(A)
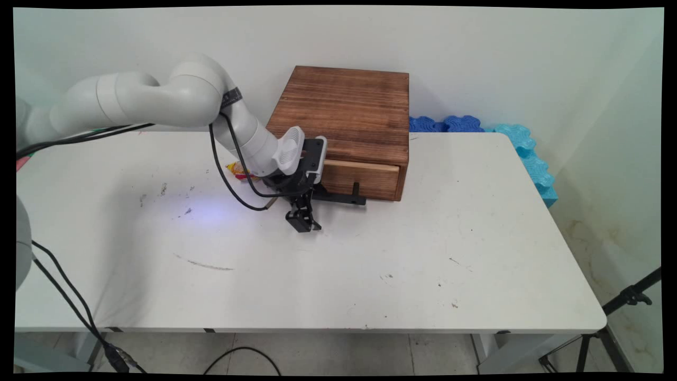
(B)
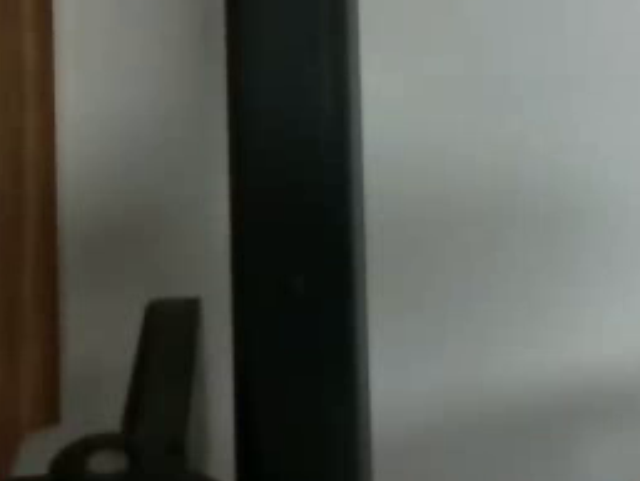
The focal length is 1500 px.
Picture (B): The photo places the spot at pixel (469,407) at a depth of 0.23 m.
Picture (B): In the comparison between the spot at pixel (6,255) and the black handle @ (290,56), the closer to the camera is the black handle @ (290,56).
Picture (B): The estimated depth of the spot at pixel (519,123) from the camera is 0.23 m.
